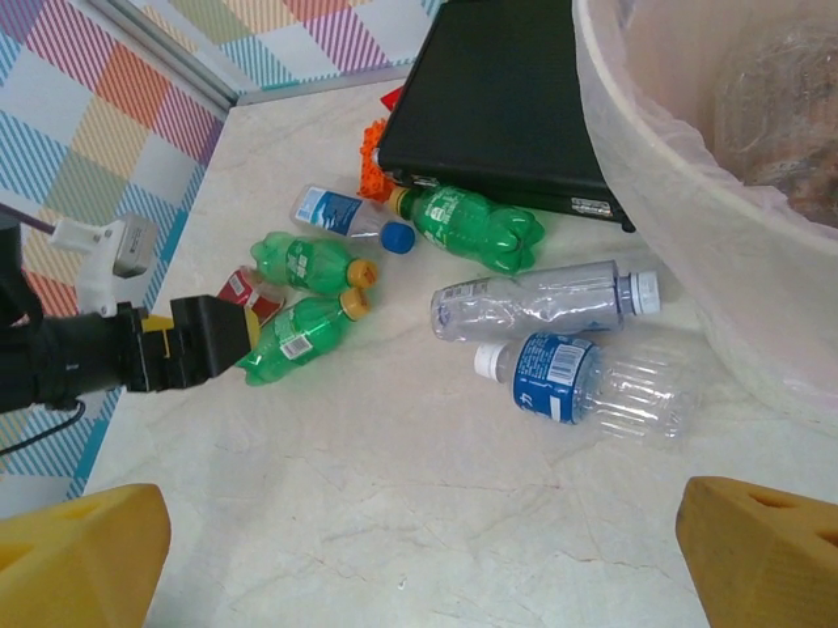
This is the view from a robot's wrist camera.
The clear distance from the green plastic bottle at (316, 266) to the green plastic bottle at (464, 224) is 5.3 centimeters.
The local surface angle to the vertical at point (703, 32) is 4°.
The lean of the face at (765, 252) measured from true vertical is 5°.
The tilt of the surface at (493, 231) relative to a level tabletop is 19°.
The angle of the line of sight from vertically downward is 35°.
